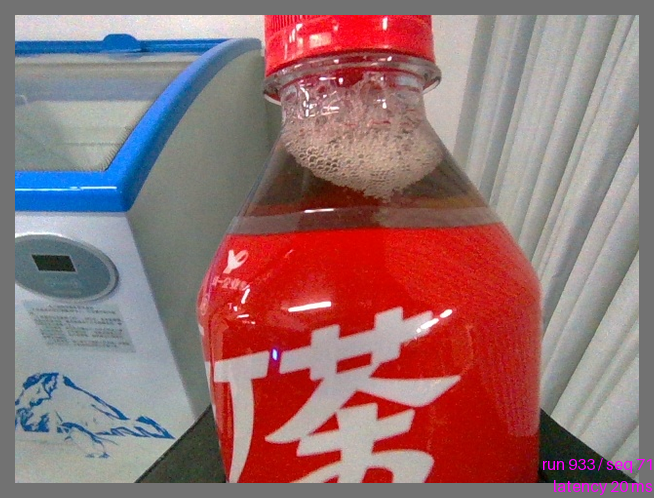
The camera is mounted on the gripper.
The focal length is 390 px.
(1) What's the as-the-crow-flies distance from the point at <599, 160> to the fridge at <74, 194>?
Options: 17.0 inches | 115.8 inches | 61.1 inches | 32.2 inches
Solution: 17.0 inches
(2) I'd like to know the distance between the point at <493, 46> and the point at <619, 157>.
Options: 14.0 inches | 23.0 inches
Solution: 14.0 inches
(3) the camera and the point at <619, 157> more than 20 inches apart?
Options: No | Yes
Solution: No
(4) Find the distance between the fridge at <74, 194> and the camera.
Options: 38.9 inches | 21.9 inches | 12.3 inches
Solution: 12.3 inches
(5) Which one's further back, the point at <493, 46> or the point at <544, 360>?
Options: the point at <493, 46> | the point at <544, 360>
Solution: the point at <493, 46>
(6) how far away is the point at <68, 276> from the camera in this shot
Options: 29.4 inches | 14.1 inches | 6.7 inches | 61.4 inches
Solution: 14.1 inches
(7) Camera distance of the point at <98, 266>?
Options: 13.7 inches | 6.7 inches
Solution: 13.7 inches
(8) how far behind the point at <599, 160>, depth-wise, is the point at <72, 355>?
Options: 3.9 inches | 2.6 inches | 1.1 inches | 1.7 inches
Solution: 3.9 inches
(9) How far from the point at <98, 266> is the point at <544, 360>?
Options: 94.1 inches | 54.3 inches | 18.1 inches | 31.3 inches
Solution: 18.1 inches
